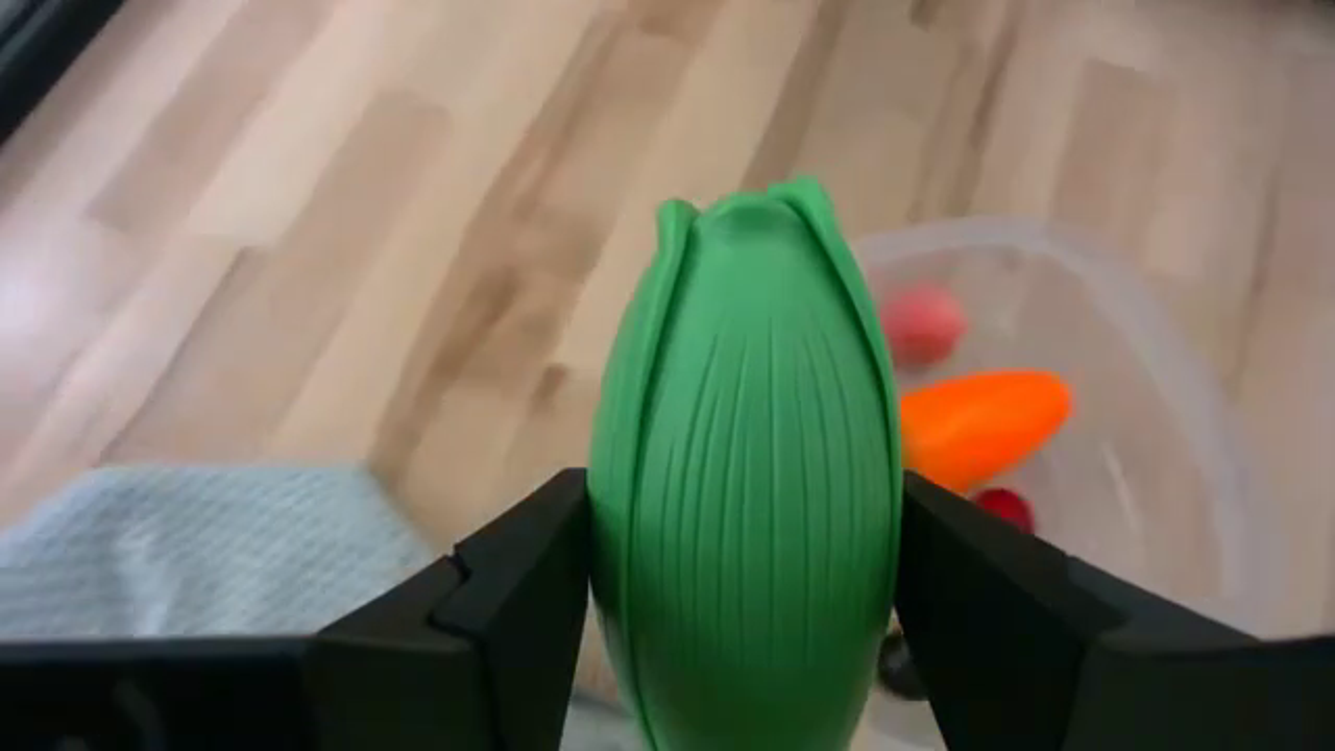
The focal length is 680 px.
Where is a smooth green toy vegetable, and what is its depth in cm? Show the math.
Position in the image: (743, 462)
Edges: (591, 466), (897, 466)
Apparent span = 897 − 591 = 306 px
Actual span ≈ 4.2 cm
Depth = focal length × actual span ÷ apparent span = 680 × 4.2 ÷ 306 = 9.3 cm
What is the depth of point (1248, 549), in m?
0.263
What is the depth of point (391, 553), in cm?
23.6
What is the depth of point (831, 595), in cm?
8.8
